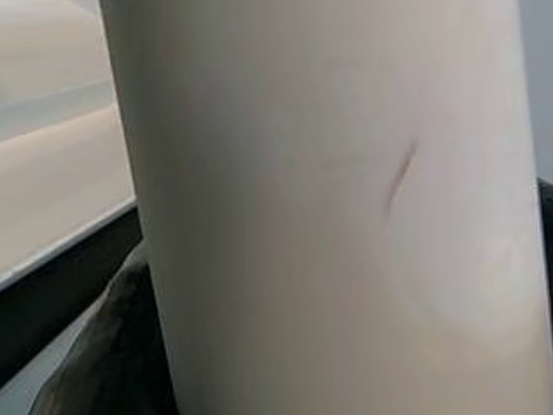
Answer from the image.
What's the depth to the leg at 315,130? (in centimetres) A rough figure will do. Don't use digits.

five centimetres

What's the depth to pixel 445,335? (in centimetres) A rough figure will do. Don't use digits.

six centimetres

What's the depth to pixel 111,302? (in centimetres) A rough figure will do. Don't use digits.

seven centimetres

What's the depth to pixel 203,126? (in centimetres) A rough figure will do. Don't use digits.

six centimetres

